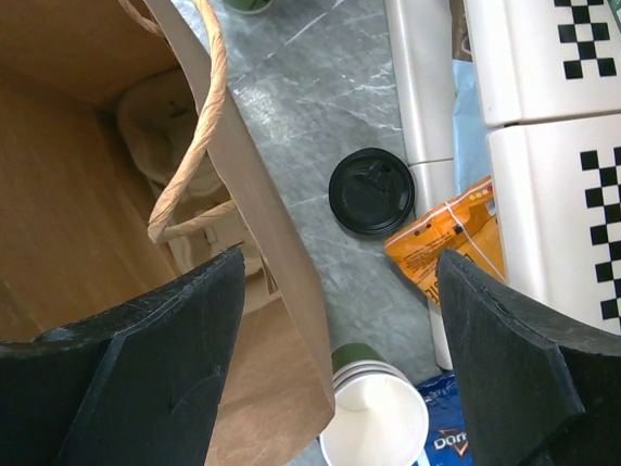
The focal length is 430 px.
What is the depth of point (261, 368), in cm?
26.8
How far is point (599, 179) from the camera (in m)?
0.276
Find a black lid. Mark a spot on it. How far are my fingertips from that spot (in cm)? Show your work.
Where the fingertips would meet: at (340, 256), depth: about 14.9 cm
Black lid: at (372, 186), depth: about 46.6 cm
Forward = object depth - fingertip depth = 46.6 - 14.9 = 31.7 cm
Right of the fingertips: about 2.4 cm
Down from the fingertips: about -3.6 cm
Distance = sqrt(forward^2 + right^2 + down^2) = sqrt(31.7^2 + 2.4^2 + (-3.6)^2) = 32.0 cm
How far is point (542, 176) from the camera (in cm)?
27.0
